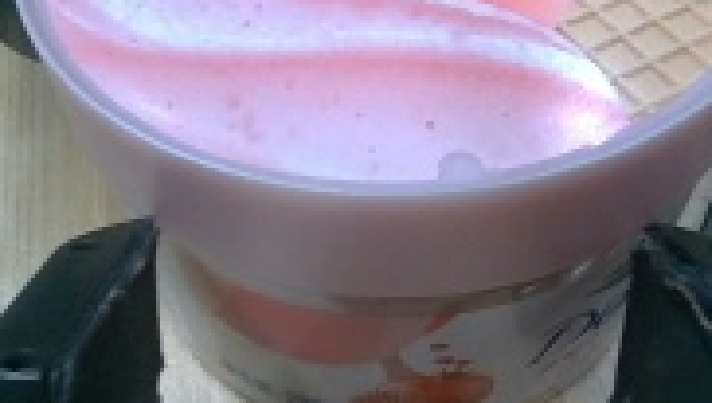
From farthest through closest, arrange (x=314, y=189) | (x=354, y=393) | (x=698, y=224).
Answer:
1. (x=698, y=224)
2. (x=354, y=393)
3. (x=314, y=189)

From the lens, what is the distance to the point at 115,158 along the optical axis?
0.10 meters

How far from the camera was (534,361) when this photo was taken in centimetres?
10.5

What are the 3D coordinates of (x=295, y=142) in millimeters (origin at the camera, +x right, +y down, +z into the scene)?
(-6, -6, 89)

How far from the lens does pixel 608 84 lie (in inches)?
3.60

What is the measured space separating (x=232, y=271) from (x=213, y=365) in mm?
58

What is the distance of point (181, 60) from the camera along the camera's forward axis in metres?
0.10

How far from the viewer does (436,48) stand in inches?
3.73

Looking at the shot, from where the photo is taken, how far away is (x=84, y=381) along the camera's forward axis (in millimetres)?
70

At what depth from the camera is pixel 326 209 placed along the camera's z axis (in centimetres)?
8.7

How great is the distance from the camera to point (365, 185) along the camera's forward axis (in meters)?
0.09

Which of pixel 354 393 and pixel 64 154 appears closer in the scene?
pixel 354 393

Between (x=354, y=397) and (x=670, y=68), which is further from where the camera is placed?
(x=354, y=397)

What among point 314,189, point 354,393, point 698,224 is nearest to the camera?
point 314,189

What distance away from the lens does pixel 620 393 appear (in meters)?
0.10

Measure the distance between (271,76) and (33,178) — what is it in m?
0.10

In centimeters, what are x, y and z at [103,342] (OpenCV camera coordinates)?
(-2.3, 1.3, 7.5)

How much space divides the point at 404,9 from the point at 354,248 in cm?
2.8

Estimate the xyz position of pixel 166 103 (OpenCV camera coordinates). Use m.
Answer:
(-0.021, -0.011, 0.093)
